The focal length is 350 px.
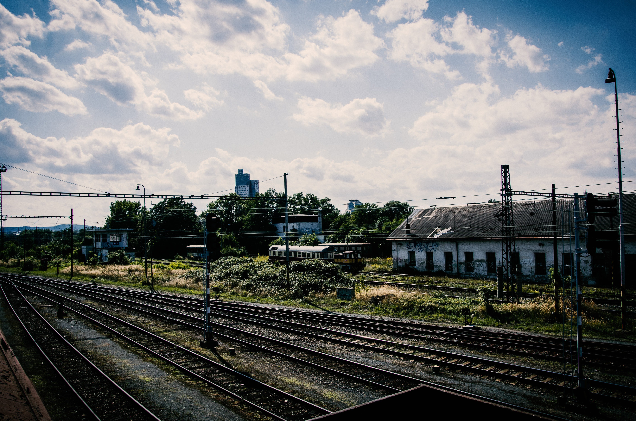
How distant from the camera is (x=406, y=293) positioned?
2126 cm

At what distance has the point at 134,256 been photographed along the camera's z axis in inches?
2875

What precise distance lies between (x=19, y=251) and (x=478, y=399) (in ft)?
295

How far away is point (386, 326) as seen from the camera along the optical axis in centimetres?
1523

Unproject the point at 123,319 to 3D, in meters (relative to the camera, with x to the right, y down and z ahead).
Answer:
(-10.23, 5.74, 18.29)

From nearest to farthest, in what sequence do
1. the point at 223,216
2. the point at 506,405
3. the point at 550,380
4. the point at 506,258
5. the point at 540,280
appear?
the point at 506,405, the point at 550,380, the point at 506,258, the point at 540,280, the point at 223,216

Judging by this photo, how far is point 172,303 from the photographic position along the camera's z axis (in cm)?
2329

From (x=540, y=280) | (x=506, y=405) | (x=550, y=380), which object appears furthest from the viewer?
(x=540, y=280)

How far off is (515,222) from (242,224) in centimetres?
5696

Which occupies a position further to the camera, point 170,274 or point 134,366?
point 170,274

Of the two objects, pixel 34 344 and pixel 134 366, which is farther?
pixel 34 344

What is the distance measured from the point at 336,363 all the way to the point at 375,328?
4.10 m

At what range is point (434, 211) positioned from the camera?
130 ft

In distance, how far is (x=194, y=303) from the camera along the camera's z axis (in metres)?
22.7

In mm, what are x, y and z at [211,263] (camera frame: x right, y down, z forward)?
(-13148, 6557, 42817)

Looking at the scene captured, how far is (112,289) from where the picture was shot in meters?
31.1

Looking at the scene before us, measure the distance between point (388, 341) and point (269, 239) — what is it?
59.4 m

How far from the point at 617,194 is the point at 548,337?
81.1ft

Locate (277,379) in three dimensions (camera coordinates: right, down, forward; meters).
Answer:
(-1.14, 4.76, 9.68)

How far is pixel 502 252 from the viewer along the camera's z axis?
22898mm

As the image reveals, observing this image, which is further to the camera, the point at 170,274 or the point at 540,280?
the point at 170,274

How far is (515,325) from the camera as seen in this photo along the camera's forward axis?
584 inches

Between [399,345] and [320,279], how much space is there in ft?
46.7
